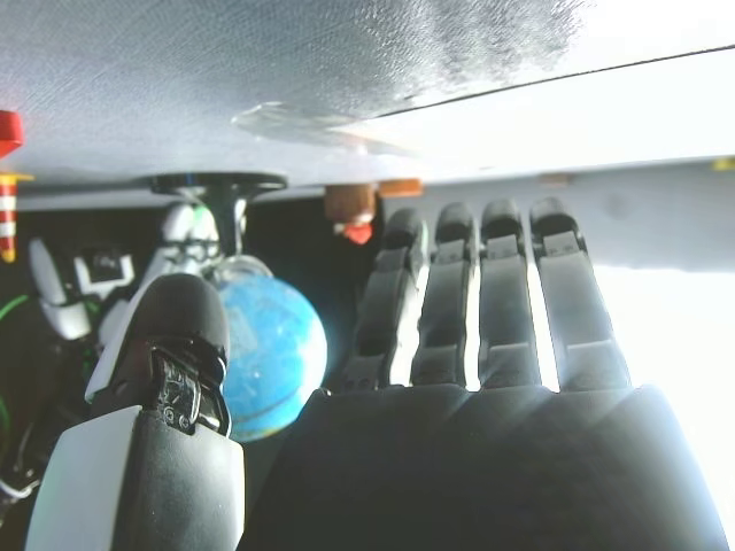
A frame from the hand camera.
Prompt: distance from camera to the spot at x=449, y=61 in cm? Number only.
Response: 8.1

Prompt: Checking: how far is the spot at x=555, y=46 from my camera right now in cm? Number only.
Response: 7.5

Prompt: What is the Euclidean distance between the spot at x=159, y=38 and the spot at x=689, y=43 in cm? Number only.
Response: 10.7

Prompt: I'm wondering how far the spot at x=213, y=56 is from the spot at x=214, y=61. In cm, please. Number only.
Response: 0.3

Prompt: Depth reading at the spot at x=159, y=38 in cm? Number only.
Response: 6.2

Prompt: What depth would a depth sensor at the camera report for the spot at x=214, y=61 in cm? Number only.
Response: 7.4

